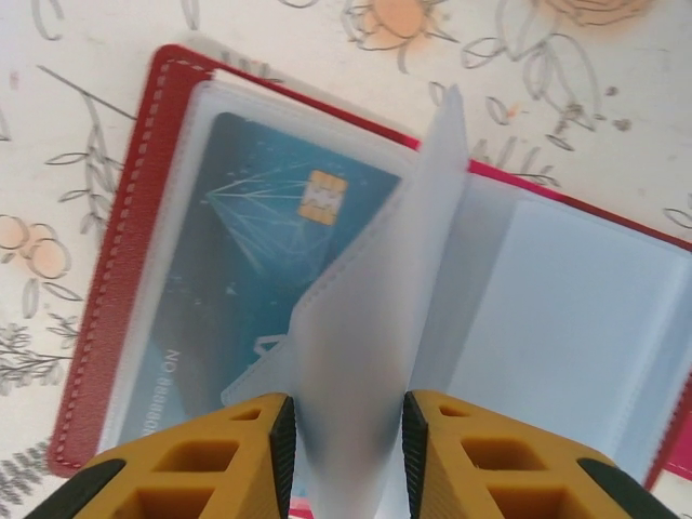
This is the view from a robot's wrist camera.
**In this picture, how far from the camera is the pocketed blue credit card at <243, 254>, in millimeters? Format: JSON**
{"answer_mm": 105}

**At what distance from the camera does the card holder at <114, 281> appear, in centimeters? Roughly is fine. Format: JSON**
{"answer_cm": 10}

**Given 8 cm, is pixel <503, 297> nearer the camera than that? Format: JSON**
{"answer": false}

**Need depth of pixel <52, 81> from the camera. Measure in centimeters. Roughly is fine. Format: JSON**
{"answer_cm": 10}

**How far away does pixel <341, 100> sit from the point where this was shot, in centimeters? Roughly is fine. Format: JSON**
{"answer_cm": 10}

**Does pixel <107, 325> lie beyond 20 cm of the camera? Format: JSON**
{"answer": false}

